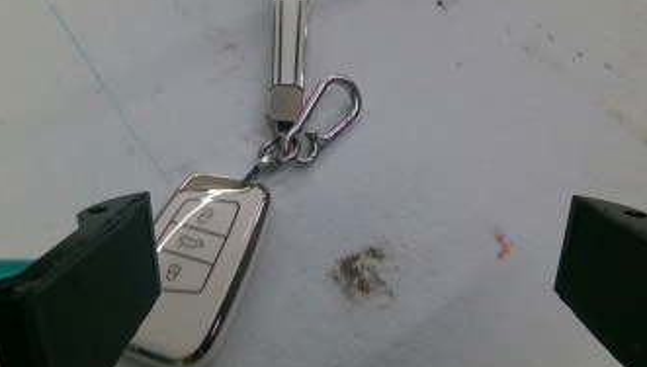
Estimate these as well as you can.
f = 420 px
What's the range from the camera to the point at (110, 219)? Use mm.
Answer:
77 mm
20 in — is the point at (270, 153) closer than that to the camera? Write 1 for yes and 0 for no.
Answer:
1
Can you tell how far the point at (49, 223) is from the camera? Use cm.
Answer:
15.8 cm
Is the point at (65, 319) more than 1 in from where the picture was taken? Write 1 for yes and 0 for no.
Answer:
1
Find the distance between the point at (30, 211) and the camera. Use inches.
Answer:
6.3 in
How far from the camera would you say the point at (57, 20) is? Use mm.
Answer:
211 mm
